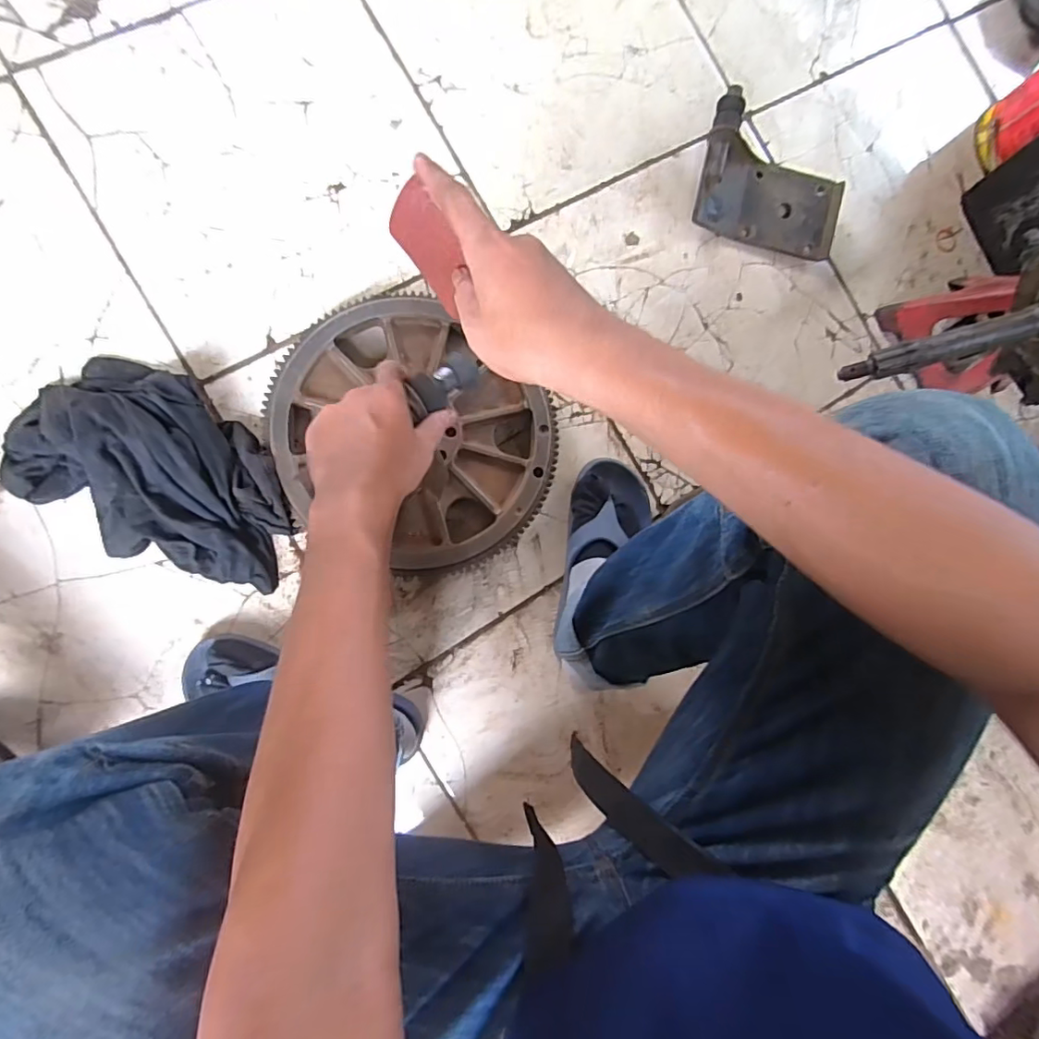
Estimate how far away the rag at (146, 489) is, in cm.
57.7
